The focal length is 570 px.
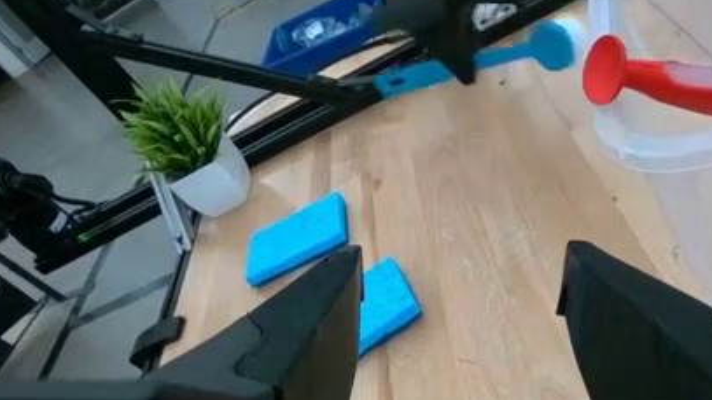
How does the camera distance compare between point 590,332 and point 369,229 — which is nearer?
point 590,332

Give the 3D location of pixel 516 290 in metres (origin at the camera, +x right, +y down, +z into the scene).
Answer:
(0.110, 0.062, 0.381)

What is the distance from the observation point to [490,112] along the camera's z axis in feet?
1.782

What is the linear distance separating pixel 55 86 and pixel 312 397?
20.195 feet

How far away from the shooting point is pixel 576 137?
454 mm

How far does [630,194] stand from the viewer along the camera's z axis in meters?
0.384

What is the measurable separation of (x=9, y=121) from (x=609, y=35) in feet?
20.376

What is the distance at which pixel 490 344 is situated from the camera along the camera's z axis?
364 mm

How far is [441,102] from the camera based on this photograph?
0.604m

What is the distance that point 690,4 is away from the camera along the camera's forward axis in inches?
13.21

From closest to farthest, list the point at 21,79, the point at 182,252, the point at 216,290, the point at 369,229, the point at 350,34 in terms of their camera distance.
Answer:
the point at 369,229 → the point at 216,290 → the point at 182,252 → the point at 350,34 → the point at 21,79

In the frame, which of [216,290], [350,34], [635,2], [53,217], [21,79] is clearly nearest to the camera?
[635,2]

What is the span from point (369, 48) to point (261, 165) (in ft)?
0.740

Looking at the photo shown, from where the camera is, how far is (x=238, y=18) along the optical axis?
4.344m

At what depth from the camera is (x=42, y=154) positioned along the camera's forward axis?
4.187 m

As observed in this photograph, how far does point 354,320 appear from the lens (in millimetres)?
94

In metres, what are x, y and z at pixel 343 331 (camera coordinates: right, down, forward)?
(-0.002, 0.020, 0.088)

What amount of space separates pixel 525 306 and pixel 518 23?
1.232 ft

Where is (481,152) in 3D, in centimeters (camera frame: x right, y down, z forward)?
(11.5, -4.3, 50.6)

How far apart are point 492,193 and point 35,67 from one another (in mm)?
6418

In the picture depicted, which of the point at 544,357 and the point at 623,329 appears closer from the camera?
the point at 623,329

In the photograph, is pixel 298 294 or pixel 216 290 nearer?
pixel 298 294

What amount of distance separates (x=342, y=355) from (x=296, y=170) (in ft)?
1.924
